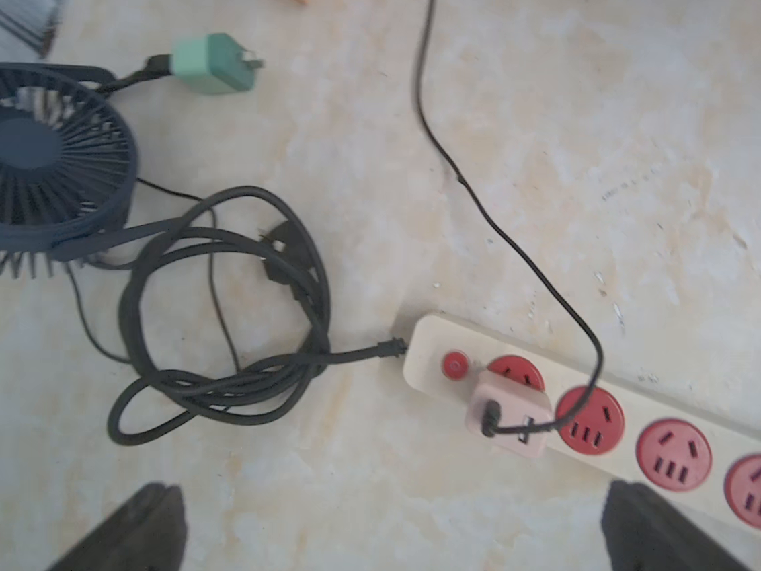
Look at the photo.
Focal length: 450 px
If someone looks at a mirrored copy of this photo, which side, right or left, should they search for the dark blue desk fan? right
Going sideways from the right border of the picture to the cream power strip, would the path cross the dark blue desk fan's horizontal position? no
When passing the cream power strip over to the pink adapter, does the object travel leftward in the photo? yes
